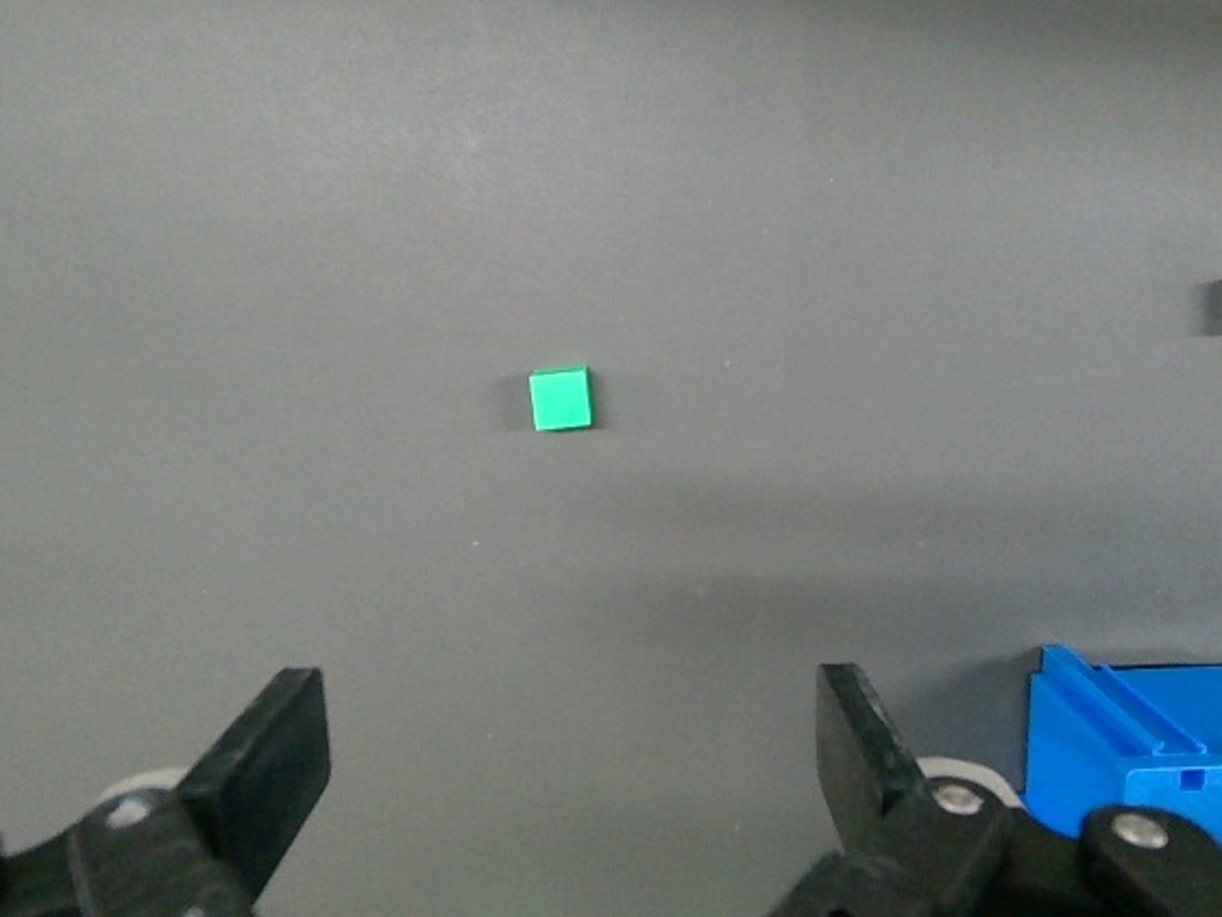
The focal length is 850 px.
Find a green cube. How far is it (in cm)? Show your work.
Location: (560, 393)
Opposite edges: (558, 370), (563, 428)
Apparent size = √((563 − 558)² + (428 − 370)²) = 58 px
Actual size ≈ 3.9 cm
Depth = focal length × actual size / apparent size = 850 × 3.9 / 58 = 57.2 cm
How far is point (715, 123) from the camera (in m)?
0.55
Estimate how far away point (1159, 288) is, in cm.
56.5
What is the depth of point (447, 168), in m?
0.55
